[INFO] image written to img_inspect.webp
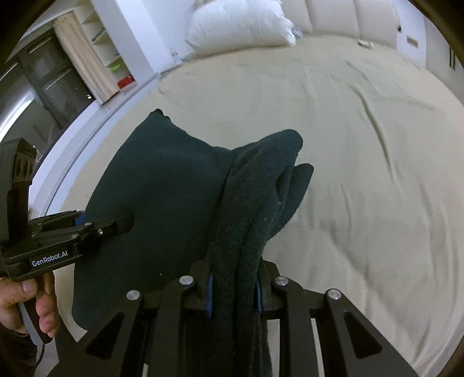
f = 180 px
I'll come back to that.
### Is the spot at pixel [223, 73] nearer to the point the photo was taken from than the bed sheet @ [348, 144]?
Nope

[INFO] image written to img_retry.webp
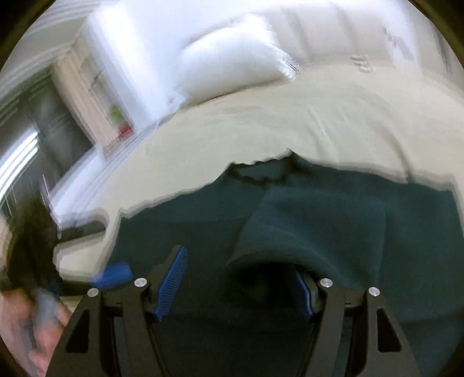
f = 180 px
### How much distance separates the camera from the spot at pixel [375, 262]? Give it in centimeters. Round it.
8 centimeters from the camera.

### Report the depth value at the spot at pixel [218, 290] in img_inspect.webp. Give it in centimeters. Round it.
The depth is 8 centimeters.

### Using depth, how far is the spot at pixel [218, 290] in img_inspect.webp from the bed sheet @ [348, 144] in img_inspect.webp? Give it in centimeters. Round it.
About 26 centimeters, straight-line.

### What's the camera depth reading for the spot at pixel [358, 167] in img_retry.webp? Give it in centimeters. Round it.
The depth is 16 centimeters.

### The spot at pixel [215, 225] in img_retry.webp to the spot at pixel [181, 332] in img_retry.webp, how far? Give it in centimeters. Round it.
Estimated: 11 centimeters.

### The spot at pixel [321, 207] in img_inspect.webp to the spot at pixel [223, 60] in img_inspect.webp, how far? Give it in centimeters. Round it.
Straight line: 84 centimeters.

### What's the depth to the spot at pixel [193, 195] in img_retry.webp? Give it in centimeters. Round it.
Close to 23 centimeters.

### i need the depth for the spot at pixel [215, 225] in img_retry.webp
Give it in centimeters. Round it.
I'd estimate 18 centimeters.

